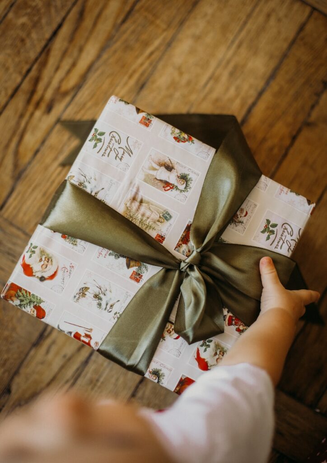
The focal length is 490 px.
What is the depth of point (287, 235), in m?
0.498
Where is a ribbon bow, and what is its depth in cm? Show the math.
Pixel: (178, 276)
Edges: (102, 354), (252, 156)
Span in the image = sqrt((252 - 102)**2 + (354 - 156)**2) = 248 px
True span ~ 24.0 cm
Depth = focal length * true span / span in the image = 490 * 24.0 / 248 = 47.4 cm
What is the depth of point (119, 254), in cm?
48.9
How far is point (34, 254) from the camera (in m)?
0.490
